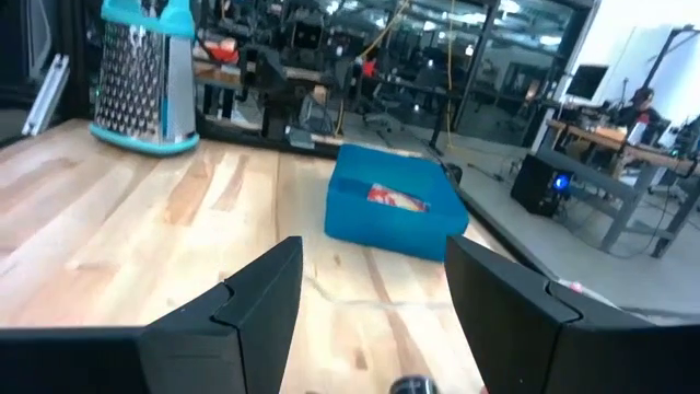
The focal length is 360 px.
Comparing how far the tray at <395, 219> and the spot at pixel <404, 177> are from the camera, the nearer is the tray at <395, 219>.
The additional distance from the camera to the spot at pixel <314, 285>, beyond the spot at pixel <524, 378>, is 301 millimeters.
Given the spot at pixel <74, 187> and the spot at pixel <459, 83>, the farther one from the lens is the spot at pixel <459, 83>.
The scene depth at the spot at pixel <423, 126> is 5145 millimeters.
A straight line from the tray at <395, 219> to the spot at pixel <654, 96> would be 4301 millimeters long.
The spot at pixel <654, 96> has a depth from the camera of 3429 millimeters.
The direct distance between the spot at pixel <74, 187> and the spot at pixel <404, 177> works out to 502 millimeters.
A string stretched from the spot at pixel <524, 378> to the spot at pixel <314, 285> would measure 315 millimeters.
